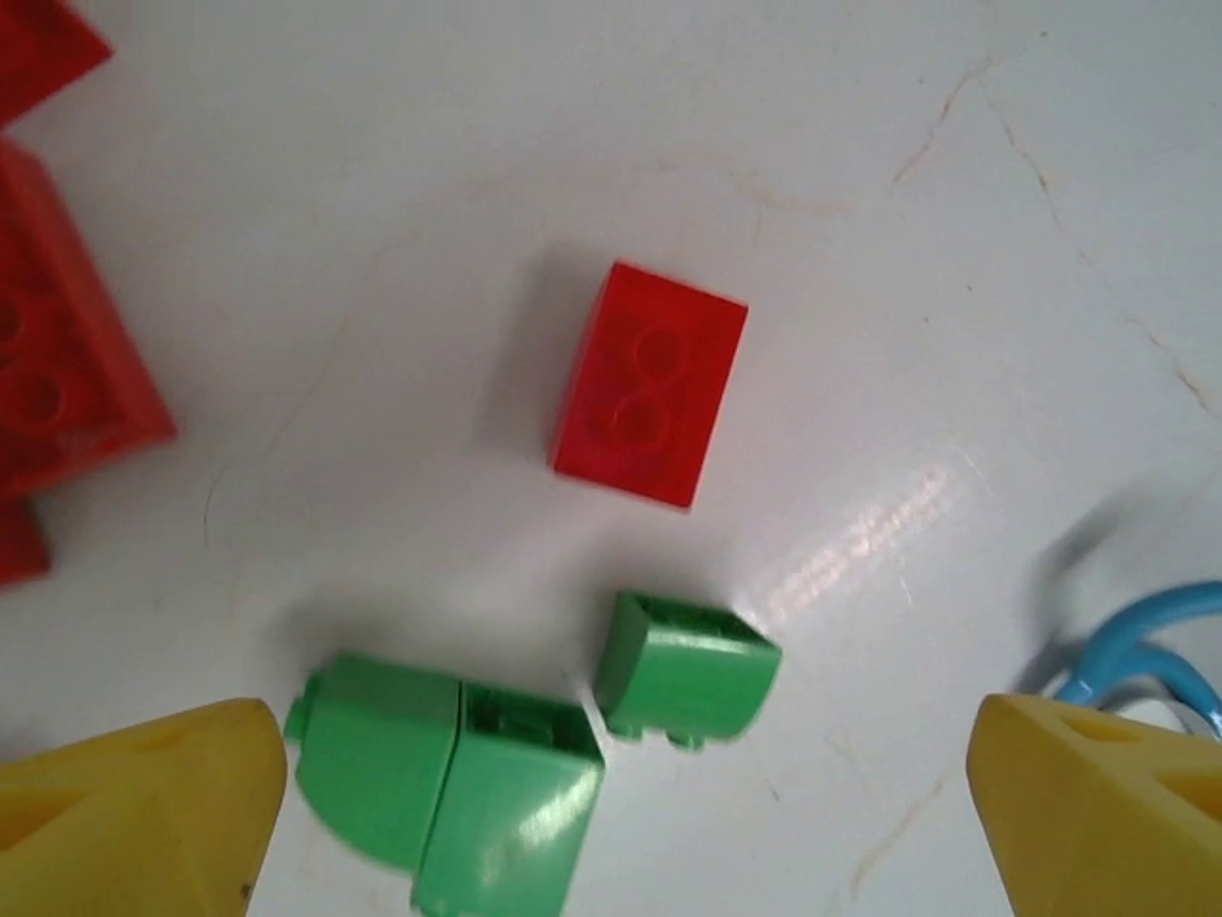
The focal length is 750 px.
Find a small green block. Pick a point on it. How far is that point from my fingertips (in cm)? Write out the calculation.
Where the fingertips would meet: pixel (624, 737), depth ≈ 9.4 cm
Small green block: pixel (688, 665), depth ≈ 16.0 cm
Ahead = object depth − fingertip depth = 16.0 − 9.4 = 6.6 cm
Right of the fingertips ≈ 1.5 cm
Down from the fingertips ≈ 1.0 cm
Total distance = √(ahead² + right² + down²) = √(6.6² + 1.5² + 1.0²) = 6.8 cm
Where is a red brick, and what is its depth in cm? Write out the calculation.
Location: (652, 384)
Opposite edges: (617, 489), (677, 281)
Apparent size = √((677 − 617)² + (489 − 281)²) = 216 px
Actual size ≈ 4.7 cm
Depth = focal length × actual size / apparent size = 750 × 4.7 / 216 = 16.3 cm
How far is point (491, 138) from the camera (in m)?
0.175
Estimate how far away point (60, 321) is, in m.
0.141
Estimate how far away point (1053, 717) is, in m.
0.082
